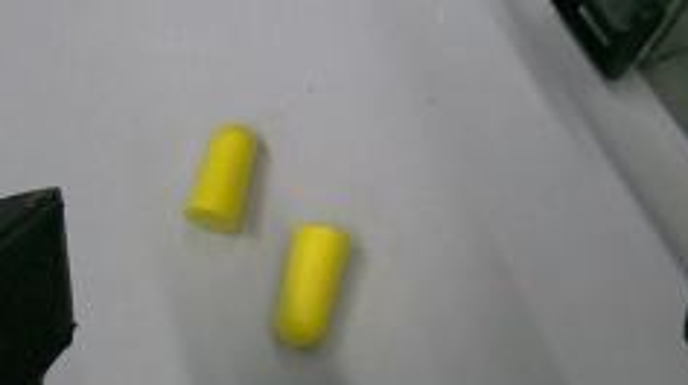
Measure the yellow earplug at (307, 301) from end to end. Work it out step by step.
True size ≈ 2.5 cm
Edges: (297, 346), (325, 227)
Size in the image = √((325 − 297)² + (346 − 227)²) = 122 px
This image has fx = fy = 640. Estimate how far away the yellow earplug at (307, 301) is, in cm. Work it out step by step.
Distance = focal length × true size / size in the image = 640 × 2.5 / 122 = 13.1 cm
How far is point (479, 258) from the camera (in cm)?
14.0
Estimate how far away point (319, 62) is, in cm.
16.4
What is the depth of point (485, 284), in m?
0.14
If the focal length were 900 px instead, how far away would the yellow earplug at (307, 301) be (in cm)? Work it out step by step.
Distance = focal length × true size / size in the image = 900 × 2.5 / 122 = 18.4 cm
